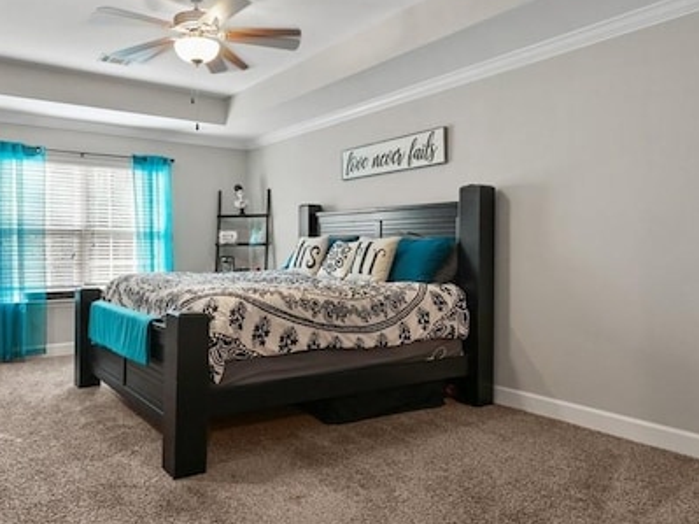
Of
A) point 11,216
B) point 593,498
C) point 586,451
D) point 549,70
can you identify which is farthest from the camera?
point 11,216

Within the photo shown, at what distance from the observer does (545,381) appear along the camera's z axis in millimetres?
3820

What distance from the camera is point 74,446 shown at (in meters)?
2.89

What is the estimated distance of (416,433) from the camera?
11.0ft

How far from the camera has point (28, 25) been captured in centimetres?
350

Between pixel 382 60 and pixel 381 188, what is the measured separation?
1350 millimetres

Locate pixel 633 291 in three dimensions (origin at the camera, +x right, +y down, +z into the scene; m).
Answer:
(1.55, 0.16, 3.41)

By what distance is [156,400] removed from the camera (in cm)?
296

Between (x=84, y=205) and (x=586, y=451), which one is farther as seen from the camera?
(x=84, y=205)

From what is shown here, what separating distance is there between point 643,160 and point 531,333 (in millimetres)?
1238

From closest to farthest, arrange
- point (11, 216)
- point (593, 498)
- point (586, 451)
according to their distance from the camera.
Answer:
point (593, 498) < point (586, 451) < point (11, 216)

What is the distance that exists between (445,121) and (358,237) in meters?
1.18

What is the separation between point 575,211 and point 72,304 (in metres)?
4.50

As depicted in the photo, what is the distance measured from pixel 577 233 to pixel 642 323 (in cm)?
61

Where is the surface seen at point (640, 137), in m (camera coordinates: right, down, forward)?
(1.58, -0.69, 3.36)

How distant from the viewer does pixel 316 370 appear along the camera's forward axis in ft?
10.5

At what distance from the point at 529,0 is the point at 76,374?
385 centimetres

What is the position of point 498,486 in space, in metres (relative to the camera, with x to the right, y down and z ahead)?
(0.64, 0.98, 2.66)

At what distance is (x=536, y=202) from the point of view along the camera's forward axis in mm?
3849

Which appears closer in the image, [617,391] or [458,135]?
[617,391]

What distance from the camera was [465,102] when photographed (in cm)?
426

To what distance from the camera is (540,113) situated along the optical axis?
382 centimetres
